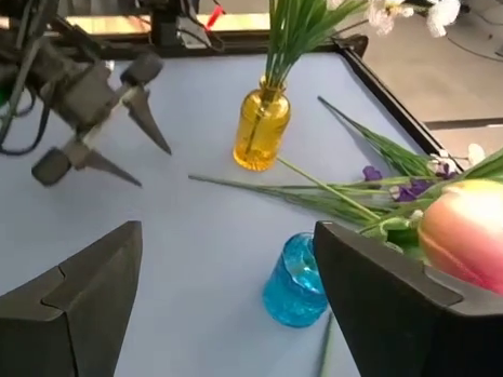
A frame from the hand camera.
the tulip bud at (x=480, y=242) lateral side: Right
